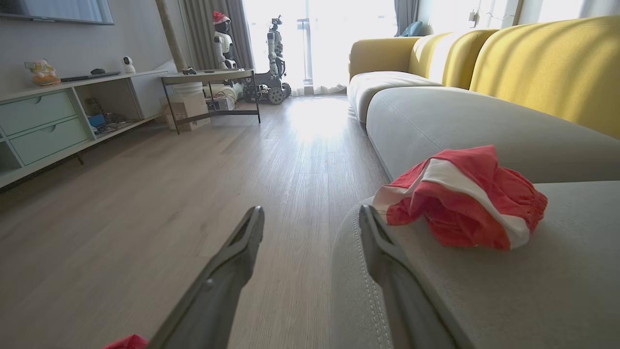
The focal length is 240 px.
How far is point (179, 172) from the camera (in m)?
1.42
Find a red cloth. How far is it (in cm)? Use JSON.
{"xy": [481, 205], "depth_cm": 22.0}
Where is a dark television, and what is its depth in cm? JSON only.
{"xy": [59, 12], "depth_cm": 150.7}
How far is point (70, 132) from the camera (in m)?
1.37
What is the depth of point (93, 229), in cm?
97.2
